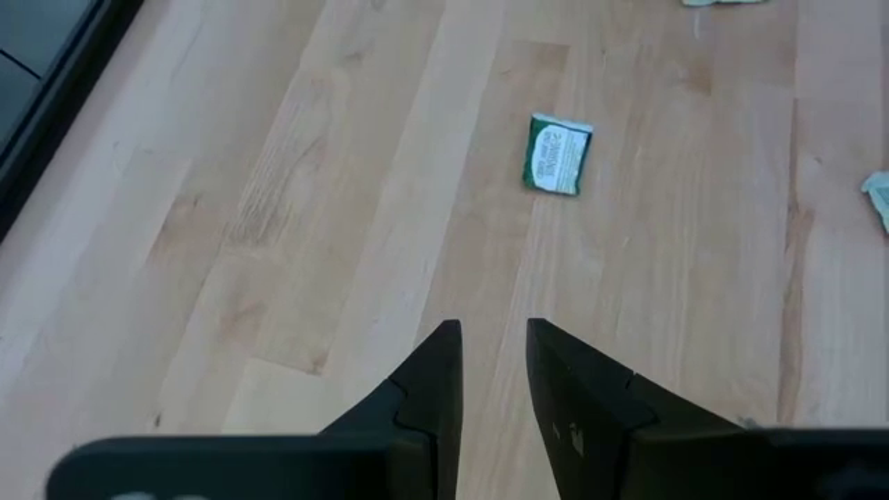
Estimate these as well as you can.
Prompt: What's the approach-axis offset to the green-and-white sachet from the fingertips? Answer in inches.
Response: 7.3 inches.

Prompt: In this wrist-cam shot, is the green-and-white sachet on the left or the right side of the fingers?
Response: Right.

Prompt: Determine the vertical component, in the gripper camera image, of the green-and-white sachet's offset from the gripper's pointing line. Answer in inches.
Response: 0.8 inches up.

